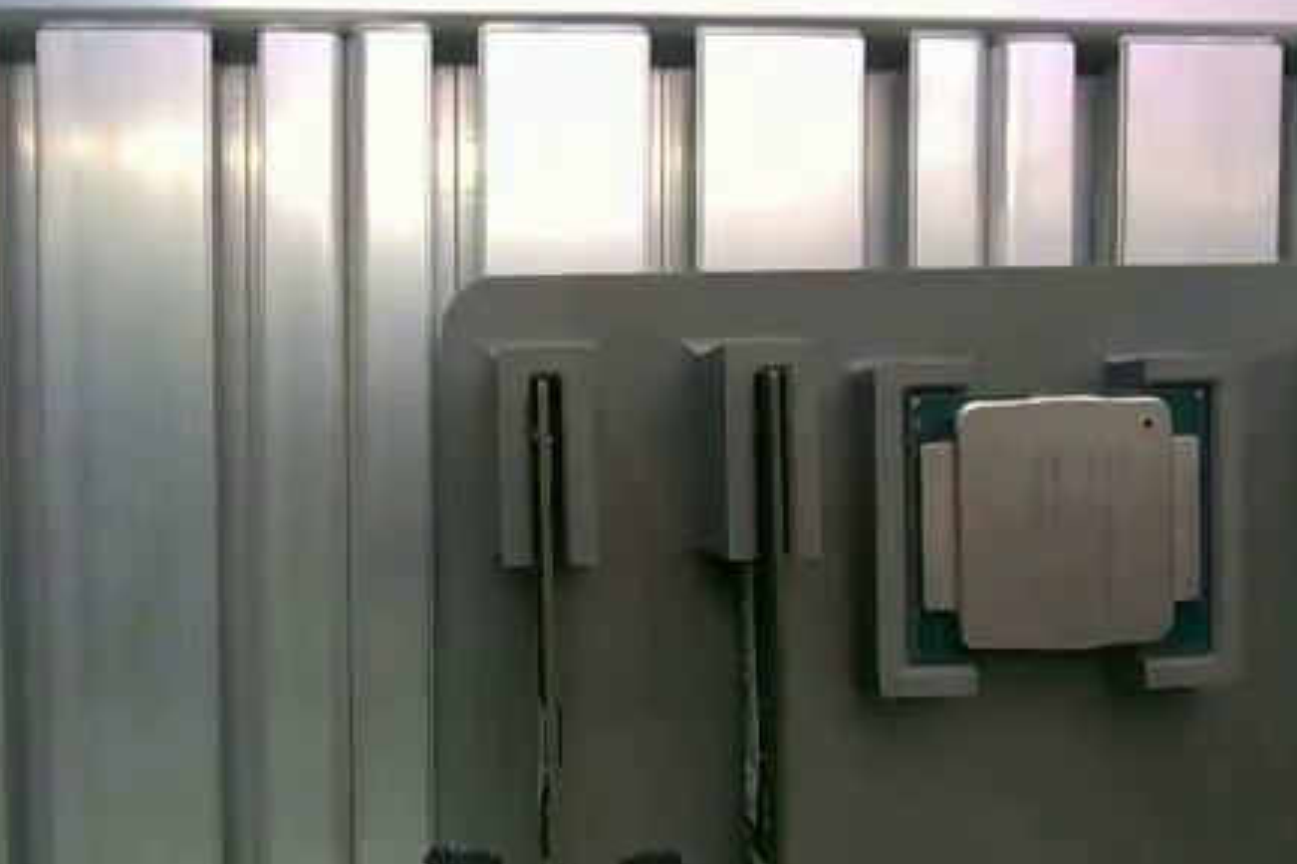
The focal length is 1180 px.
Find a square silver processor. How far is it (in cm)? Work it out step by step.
Pixel: (1068, 548)
Edges: (1065, 399), (1065, 650)
Apparent size = 650 - 399 = 251 px
Real size: about 4.3 cm
Distance from the camera = focal length * real size / apparent size = 1180 * 4.3 / 251 = 20.2 cm
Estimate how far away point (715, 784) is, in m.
0.212
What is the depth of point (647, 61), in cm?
21.6
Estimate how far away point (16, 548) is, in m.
0.216
